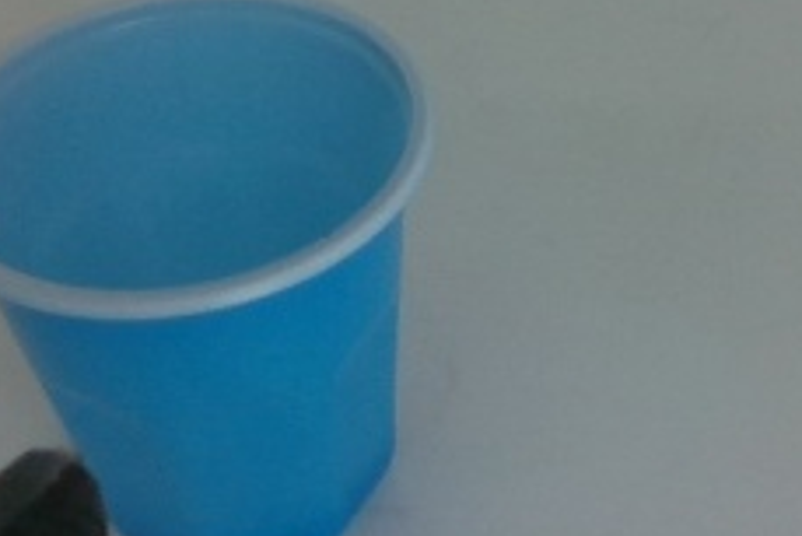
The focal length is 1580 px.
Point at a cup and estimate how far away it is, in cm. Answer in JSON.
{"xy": [173, 166], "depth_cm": 26.6}
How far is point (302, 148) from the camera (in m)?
0.26
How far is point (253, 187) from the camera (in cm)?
26.7
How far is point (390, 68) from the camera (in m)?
0.24
